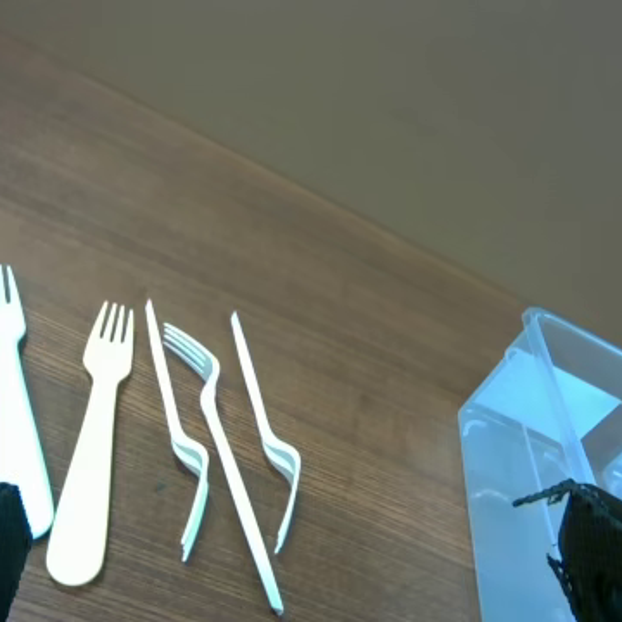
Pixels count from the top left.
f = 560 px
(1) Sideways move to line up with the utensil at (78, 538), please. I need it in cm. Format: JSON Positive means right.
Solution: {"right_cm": -9.1}
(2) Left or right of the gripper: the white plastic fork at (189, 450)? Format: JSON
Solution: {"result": "left"}
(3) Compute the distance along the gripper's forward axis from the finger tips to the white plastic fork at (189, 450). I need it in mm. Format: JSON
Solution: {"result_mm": 157}
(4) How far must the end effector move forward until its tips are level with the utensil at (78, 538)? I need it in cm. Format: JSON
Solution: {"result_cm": 9.7}
